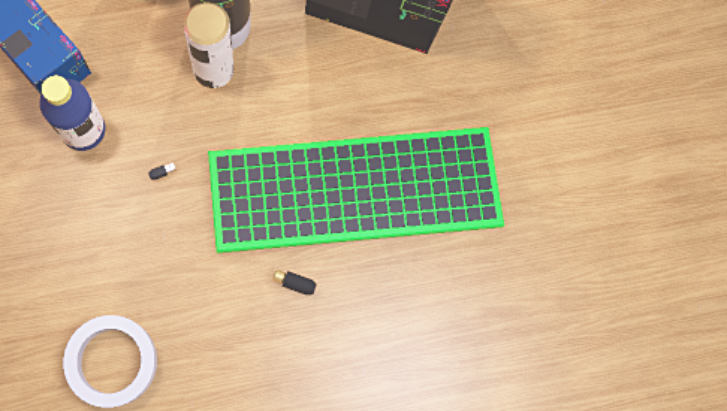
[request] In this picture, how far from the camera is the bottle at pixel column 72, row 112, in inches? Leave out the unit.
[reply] 33.4
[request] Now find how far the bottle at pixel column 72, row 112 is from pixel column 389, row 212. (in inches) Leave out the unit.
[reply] 15.7
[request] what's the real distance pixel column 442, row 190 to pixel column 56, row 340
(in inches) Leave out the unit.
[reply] 20.0
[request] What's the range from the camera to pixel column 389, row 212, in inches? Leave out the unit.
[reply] 37.9
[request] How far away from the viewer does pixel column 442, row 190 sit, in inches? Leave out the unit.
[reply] 38.4
